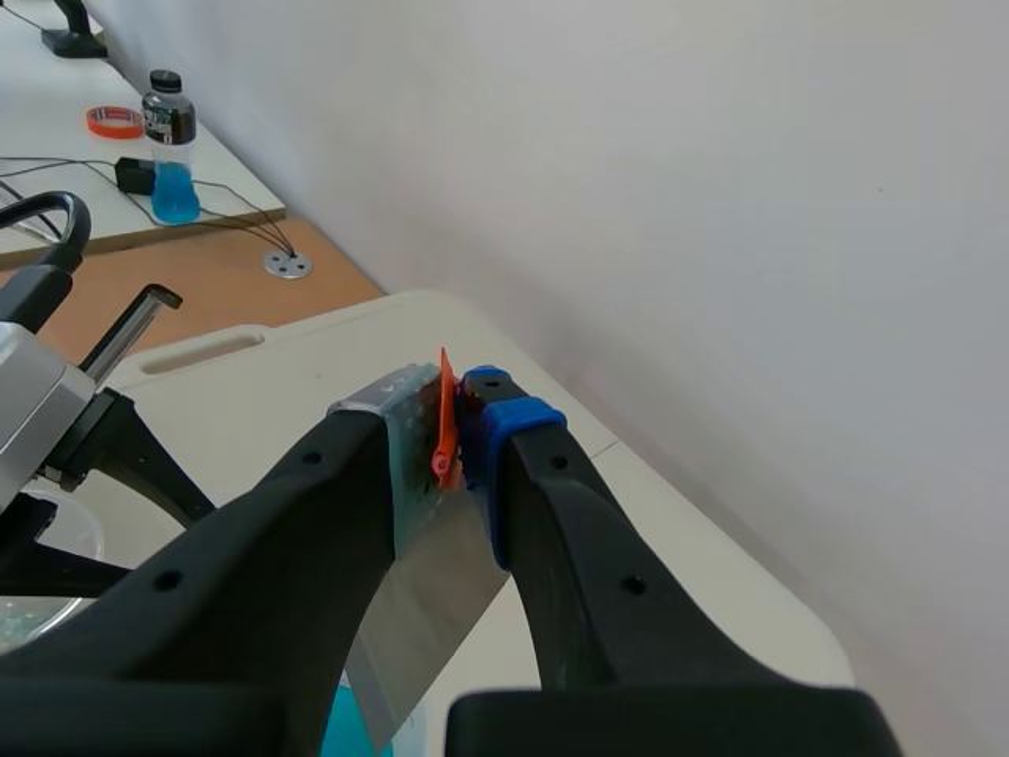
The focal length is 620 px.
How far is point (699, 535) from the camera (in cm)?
52.5
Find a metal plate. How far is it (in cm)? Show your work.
Pixel: (278, 264)
Opposite edges: (264, 264), (311, 264)
Apparent size = 311 - 264 = 47 px
True size ≈ 7.2 cm
Distance from the camera = focal length * true size / apparent size = 620 * 7.2 / 47 = 95.0 cm
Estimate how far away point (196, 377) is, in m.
0.499
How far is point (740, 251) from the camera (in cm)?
58.7
